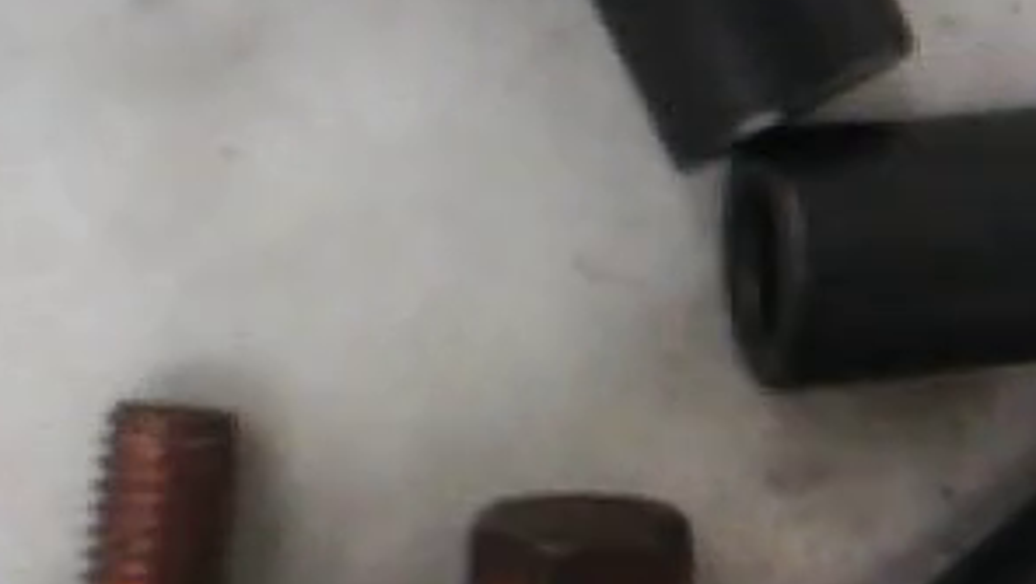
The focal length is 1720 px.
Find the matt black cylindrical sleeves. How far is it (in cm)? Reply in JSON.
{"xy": [999, 239], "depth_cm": 10.1}
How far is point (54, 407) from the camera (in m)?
0.109
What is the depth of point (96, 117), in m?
0.108
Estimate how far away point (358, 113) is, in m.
0.111
